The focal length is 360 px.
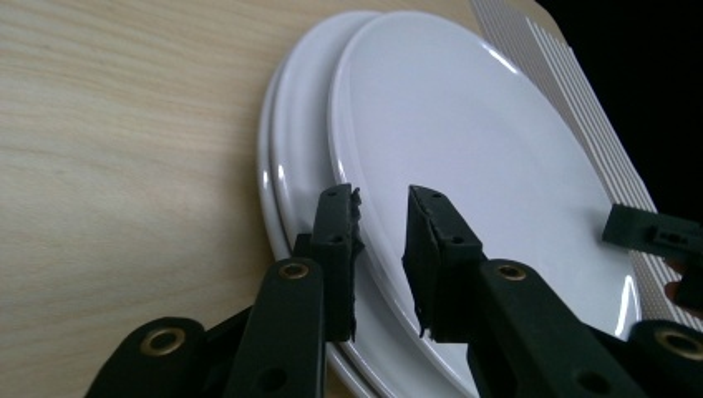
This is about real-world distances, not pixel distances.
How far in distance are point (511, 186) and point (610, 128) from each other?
410 millimetres

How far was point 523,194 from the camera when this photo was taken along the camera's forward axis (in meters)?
0.213

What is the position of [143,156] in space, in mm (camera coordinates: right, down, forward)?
(-64, -13, 111)

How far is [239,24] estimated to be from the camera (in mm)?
157

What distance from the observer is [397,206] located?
0.470 feet

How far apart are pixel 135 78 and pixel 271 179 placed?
6.1 centimetres

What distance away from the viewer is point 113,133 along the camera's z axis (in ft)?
0.354

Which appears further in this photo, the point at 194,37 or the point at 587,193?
the point at 587,193

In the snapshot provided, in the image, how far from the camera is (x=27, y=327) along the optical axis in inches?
3.18

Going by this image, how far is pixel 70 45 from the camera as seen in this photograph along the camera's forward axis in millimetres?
109

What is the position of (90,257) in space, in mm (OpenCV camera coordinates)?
(-68, 16, 93)

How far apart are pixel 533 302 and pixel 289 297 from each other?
0.041 meters

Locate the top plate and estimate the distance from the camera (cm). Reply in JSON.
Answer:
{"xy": [473, 141], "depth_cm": 20.8}

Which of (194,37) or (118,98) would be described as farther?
(194,37)

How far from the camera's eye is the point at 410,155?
0.171 meters

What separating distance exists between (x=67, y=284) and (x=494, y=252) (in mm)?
171

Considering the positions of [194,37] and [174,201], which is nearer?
[174,201]

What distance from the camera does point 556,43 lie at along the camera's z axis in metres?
0.525
